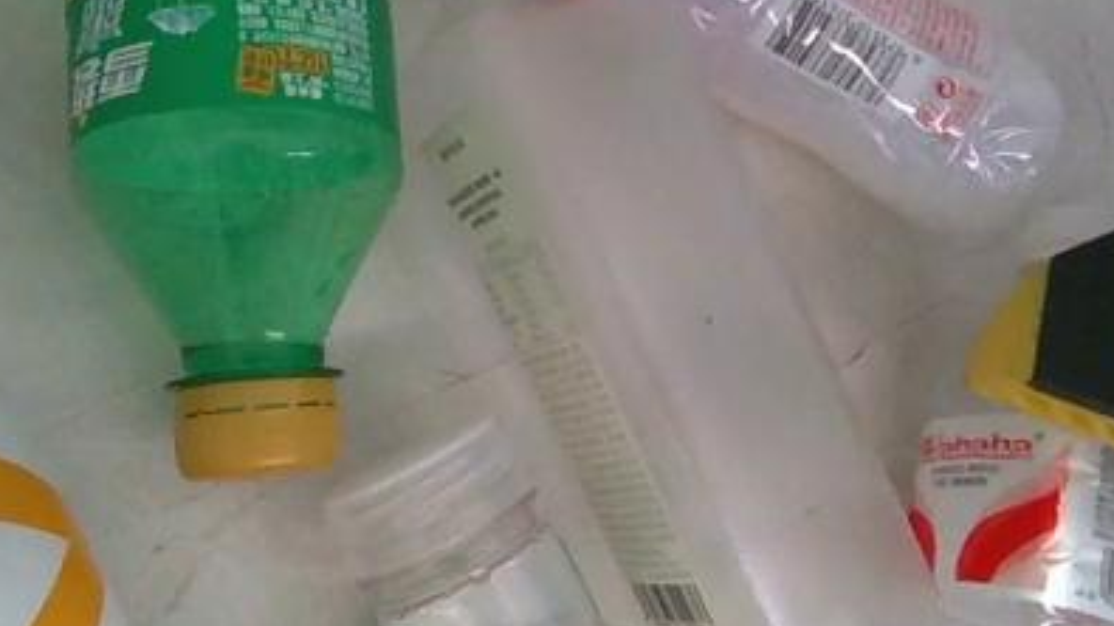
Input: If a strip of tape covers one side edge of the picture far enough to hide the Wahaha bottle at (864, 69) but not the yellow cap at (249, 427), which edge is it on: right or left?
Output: Right.
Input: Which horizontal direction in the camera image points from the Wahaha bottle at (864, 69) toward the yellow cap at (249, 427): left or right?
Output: Left.
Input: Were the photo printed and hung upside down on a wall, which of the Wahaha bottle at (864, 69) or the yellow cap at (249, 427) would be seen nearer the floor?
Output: The Wahaha bottle.
